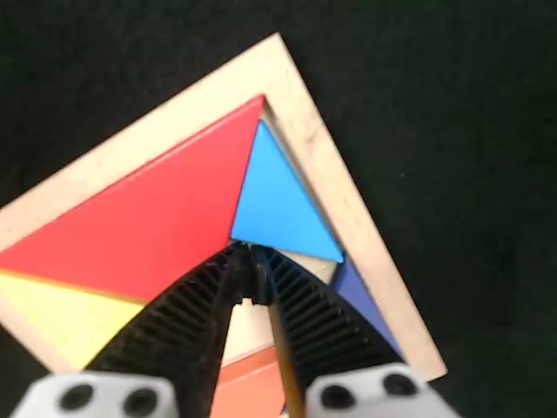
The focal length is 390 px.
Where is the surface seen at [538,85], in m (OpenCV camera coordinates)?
(0.084, -0.037, 0.125)

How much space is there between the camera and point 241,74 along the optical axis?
11.1cm

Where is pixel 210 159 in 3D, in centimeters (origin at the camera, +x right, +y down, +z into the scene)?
(-1.9, -1.3, 12.0)

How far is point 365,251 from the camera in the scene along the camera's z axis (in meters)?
0.13

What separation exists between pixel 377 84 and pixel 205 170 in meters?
0.06

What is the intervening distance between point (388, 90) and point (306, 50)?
0.03 meters

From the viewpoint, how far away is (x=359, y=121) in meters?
0.13

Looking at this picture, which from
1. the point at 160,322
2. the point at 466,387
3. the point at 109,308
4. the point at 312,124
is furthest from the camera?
the point at 466,387

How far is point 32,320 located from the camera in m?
0.14

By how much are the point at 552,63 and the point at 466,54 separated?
2.8 centimetres

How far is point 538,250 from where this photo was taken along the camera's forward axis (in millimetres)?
149

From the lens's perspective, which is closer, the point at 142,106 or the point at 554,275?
the point at 142,106

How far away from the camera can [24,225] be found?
0.423 ft

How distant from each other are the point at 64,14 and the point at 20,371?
0.14 m

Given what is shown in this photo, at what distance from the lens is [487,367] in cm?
17.1

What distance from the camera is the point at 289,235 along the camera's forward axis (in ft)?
0.42

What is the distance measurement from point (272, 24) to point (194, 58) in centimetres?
2.5

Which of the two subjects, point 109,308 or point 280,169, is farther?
point 109,308

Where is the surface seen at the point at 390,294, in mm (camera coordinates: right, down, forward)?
(41, 32, 138)

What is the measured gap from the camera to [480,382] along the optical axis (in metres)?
0.17

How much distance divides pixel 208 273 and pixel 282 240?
28 millimetres

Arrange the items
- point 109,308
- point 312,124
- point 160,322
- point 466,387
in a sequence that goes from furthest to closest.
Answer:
point 466,387 → point 109,308 → point 312,124 → point 160,322

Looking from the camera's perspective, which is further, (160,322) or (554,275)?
(554,275)
